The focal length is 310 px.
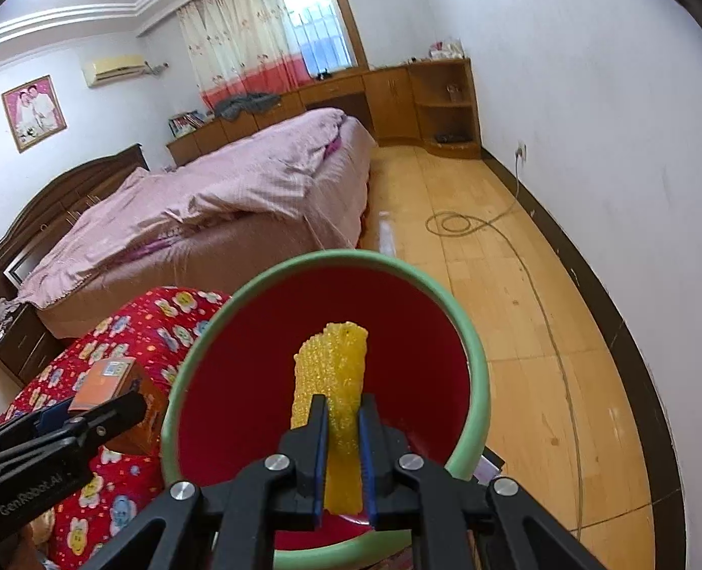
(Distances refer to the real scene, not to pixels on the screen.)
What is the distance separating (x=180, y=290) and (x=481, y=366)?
0.445m

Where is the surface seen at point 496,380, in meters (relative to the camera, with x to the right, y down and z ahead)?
(0.397, 0.246, 0.747)

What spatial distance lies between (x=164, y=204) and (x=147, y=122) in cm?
252.8

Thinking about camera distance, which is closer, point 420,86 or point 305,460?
point 305,460

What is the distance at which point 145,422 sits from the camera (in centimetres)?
14.3

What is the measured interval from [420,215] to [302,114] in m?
1.933

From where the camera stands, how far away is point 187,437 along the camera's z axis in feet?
0.656

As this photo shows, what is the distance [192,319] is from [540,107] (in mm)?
1402

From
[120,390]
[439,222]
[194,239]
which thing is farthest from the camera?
[439,222]

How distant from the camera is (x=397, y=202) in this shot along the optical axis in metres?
1.737

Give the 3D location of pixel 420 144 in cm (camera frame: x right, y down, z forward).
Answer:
(63.3, -128.8, 258.0)

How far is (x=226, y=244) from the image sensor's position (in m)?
0.810

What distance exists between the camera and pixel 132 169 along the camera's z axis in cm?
233.1

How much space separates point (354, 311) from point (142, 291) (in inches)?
38.98

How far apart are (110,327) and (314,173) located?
73.2 centimetres

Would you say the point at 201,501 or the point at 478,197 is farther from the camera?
the point at 478,197

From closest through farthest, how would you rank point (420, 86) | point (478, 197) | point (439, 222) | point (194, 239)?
point (194, 239), point (439, 222), point (478, 197), point (420, 86)

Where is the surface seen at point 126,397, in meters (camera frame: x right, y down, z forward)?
(-0.121, 0.056, 0.126)

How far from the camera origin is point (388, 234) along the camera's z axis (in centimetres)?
146.8

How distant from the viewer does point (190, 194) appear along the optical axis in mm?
909

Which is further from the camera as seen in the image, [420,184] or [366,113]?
[366,113]

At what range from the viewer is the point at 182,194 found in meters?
1.172

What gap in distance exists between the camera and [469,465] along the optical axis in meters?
0.125
